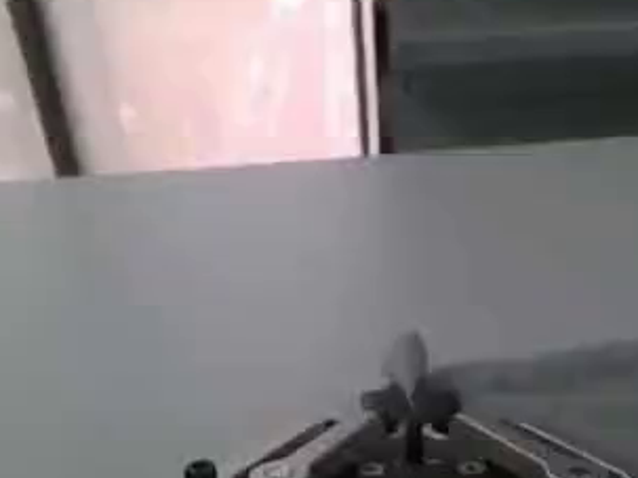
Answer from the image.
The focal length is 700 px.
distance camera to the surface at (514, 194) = 14 in
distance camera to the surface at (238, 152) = 63 in
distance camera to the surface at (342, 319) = 11 in
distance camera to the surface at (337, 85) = 59 in
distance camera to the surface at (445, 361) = 9 in
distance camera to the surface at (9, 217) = 15 in
